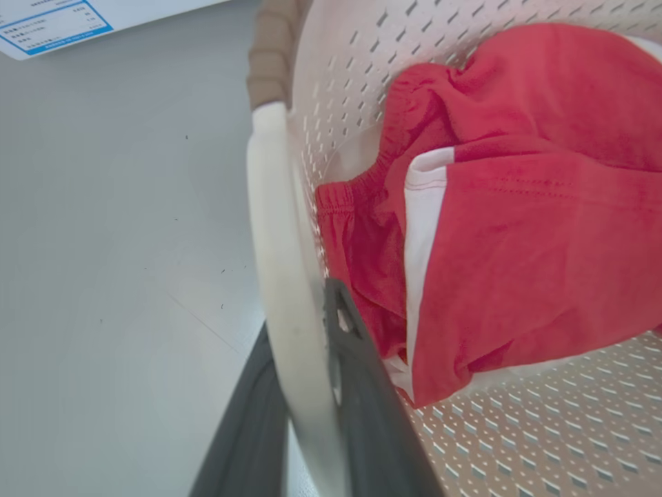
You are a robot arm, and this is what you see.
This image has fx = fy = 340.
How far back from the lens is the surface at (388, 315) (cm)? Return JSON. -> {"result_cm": 19.0}
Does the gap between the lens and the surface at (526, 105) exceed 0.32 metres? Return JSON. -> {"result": false}
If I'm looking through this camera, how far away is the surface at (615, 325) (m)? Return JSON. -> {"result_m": 0.157}
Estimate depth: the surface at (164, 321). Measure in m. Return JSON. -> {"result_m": 0.302}
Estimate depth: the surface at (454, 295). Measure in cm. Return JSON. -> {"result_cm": 15.4}
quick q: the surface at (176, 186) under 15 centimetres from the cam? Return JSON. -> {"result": false}
